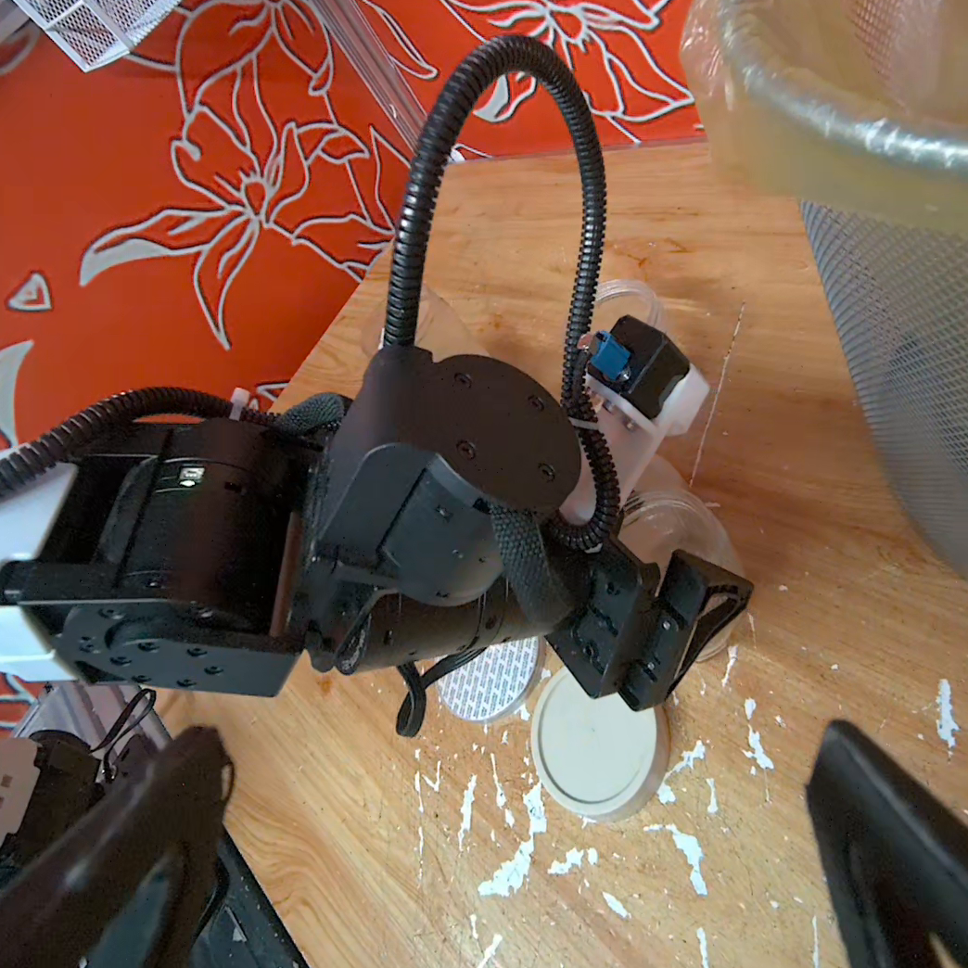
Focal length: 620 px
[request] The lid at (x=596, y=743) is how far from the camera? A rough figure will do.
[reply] ~0.37 m
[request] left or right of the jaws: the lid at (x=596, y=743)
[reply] Right
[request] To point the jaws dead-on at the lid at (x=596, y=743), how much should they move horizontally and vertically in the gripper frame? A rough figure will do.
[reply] Right by 0.04 m, down by 0.25 m
